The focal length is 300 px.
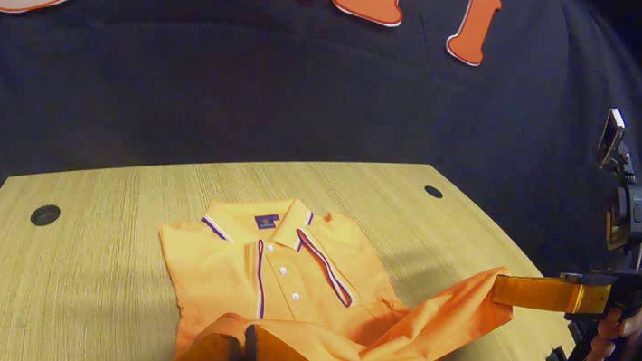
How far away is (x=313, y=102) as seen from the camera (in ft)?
1.842

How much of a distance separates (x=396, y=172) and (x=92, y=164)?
74.5cm

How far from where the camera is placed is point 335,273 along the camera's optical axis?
0.382 m

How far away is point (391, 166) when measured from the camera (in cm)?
81.1

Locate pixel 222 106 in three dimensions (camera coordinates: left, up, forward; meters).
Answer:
(0.169, 0.156, 0.485)

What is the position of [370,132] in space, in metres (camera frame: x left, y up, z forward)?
(-0.122, 0.130, 0.684)

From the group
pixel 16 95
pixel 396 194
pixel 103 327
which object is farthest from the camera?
pixel 396 194

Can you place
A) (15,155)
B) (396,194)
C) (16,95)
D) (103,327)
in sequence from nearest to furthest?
(103,327) < (16,95) < (15,155) < (396,194)

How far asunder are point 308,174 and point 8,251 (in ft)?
1.999

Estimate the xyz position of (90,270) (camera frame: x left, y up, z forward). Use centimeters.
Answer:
(28.9, -12.9, 26.6)

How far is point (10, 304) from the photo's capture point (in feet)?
0.527

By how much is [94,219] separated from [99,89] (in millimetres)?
251

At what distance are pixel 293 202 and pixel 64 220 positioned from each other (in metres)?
0.399

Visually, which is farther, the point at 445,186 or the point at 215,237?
the point at 445,186

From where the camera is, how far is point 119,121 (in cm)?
41.4

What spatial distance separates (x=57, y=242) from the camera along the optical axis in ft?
0.914

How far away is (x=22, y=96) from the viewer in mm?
268

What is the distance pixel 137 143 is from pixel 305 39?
37.7 centimetres

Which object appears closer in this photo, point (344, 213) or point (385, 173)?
point (344, 213)

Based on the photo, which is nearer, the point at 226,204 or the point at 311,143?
the point at 226,204

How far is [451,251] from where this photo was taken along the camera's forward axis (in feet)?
1.748

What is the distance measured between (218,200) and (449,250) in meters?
0.463

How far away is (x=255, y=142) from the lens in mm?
575
